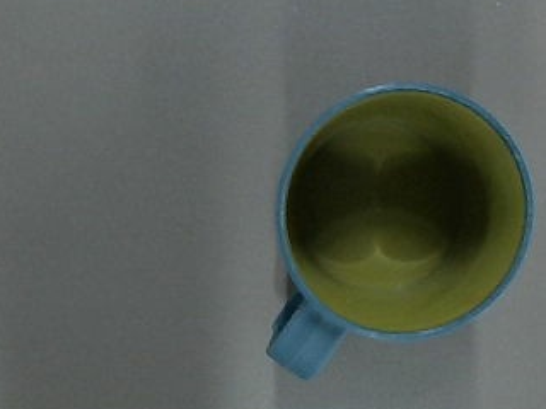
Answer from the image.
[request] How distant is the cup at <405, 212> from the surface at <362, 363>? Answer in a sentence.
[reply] The direct distance between the surface at <362, 363> and the cup at <405, 212> works out to 69 millimeters.
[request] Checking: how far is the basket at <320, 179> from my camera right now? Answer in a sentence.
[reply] I can't spot any basket.
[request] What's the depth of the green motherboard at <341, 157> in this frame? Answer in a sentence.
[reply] I don't see the green motherboard anywhere in the frame.
